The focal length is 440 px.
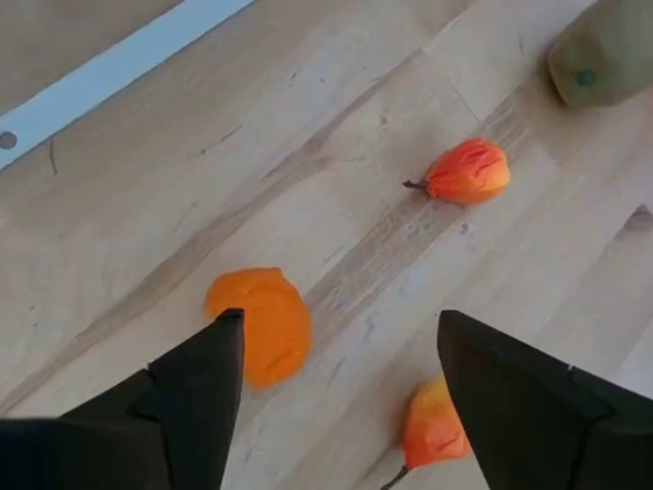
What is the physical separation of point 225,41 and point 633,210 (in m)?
0.224

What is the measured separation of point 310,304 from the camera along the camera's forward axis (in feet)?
0.589

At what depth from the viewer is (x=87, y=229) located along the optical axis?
0.155 m

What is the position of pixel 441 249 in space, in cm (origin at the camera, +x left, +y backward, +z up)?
(-5.1, -20.2, -0.2)

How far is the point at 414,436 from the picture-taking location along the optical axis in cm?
17.1

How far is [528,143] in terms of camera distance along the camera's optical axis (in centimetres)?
22.5

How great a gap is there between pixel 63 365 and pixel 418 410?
133 mm

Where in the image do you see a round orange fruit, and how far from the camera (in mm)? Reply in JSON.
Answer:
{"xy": [259, 327], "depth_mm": 136}

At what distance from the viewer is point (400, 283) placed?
19.4cm

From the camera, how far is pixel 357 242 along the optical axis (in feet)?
0.620

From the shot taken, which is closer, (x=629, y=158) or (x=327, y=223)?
(x=327, y=223)

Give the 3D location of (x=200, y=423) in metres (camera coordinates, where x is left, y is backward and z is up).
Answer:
(0.021, -0.073, -0.030)

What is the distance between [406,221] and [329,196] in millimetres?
37

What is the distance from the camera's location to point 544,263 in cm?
22.0

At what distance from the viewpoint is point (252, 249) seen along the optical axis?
174 millimetres

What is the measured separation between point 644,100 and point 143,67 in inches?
10.32

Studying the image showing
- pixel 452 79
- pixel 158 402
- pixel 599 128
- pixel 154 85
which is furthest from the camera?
pixel 599 128

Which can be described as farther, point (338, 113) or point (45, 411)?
point (338, 113)
